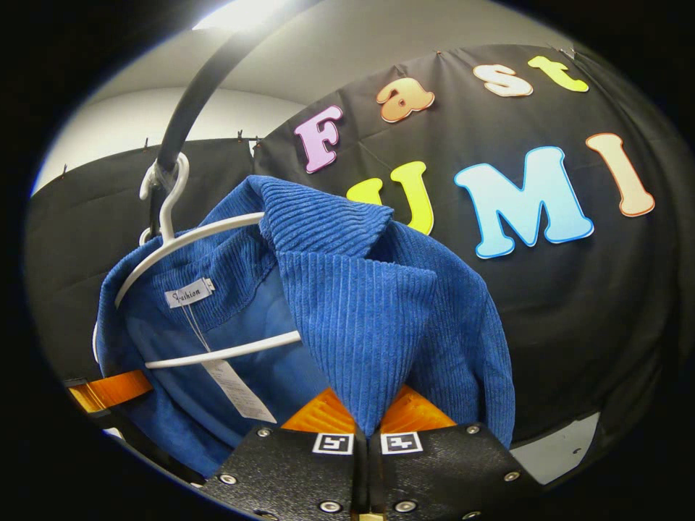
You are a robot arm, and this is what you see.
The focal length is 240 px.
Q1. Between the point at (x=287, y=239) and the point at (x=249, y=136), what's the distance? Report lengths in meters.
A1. Looks like 1.630 meters.

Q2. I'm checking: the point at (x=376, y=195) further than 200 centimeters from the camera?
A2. nope

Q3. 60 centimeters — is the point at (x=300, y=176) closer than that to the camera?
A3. nope

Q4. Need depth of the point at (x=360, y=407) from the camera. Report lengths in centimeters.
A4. I'd estimate 8.4 centimeters.

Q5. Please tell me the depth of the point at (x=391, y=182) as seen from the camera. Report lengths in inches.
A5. Looks like 32.1 inches.

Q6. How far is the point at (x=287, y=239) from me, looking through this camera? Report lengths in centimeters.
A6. I'd estimate 10.9 centimeters.

